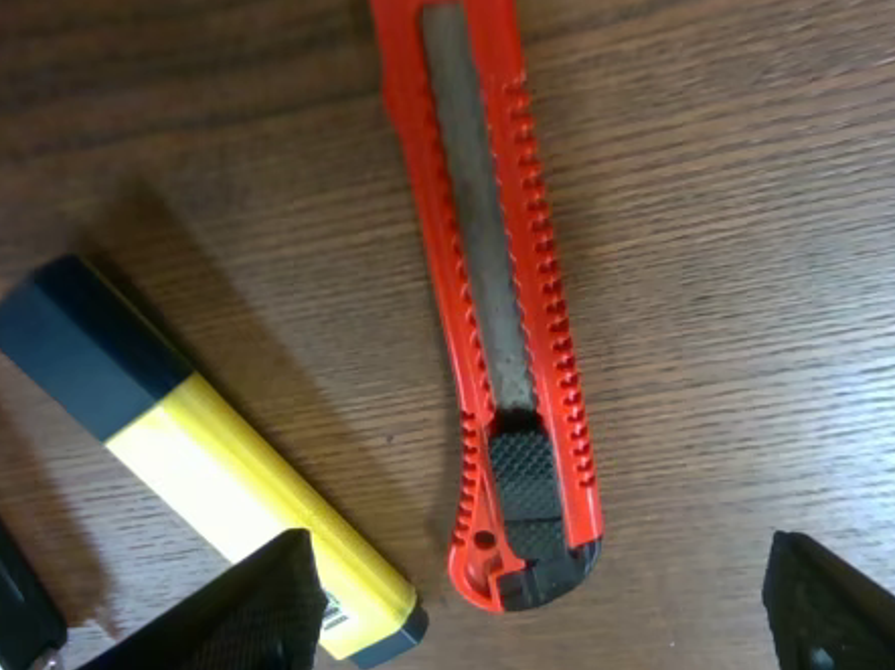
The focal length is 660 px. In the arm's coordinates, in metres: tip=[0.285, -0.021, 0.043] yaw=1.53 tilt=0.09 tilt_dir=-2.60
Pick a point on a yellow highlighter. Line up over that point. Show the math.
Yellow highlighter: pixel (69, 330)
Spot straight below the gripper: (558, 418)
Error right in the image ≈ -0.095 m
Error up in the image ≈ 0.020 m
Image right, in the arm's axes = (cos(yaw), sin(yaw)) = (cos(1.53), sin(1.53)) = (0.041, 0.999)
Image up, in the arm's axes = (-sin(yaw), cos(yaw)) = (-0.999, 0.041)
Move = error right × image right + error up × image up = -0.095 × (0.041, 0.999) + 0.020 × (-0.999, 0.041) = (-0.024, -0.094) m
Goal = tip + move = (0.285, -0.021) + (-0.024, -0.094) = (0.261, -0.115) m
Length of the move = √((-0.024)² + (-0.094)²) = 0.097 m
Already lined up (within 0.02 m)? 0.097 ≥ 0.02, so no
